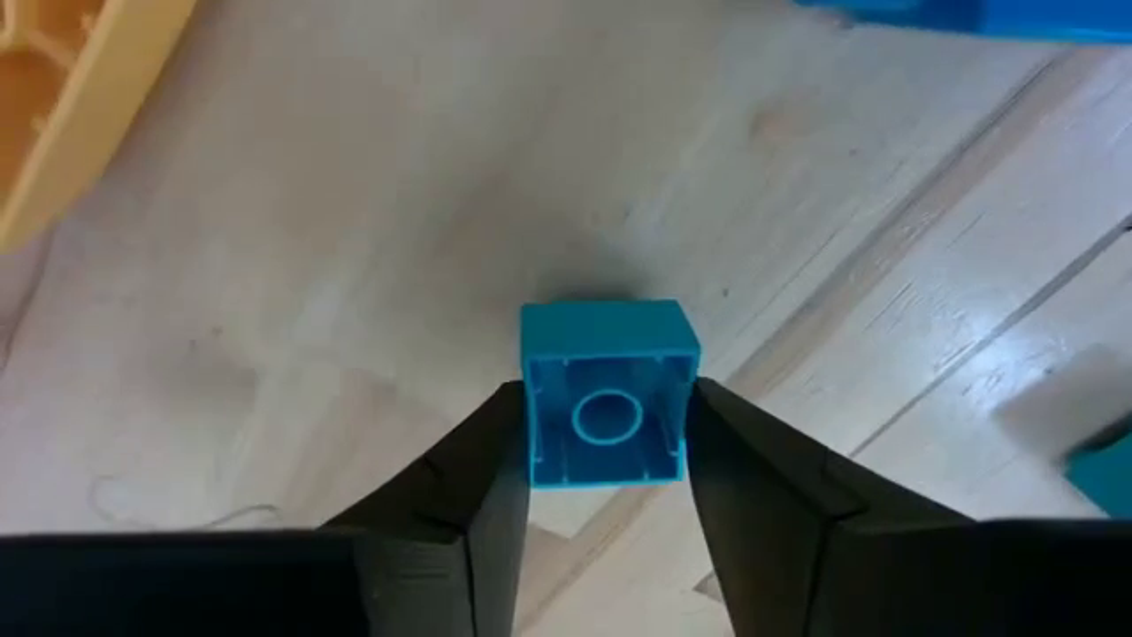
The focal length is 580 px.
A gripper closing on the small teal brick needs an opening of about 1 inch.
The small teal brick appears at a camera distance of 4 inches.
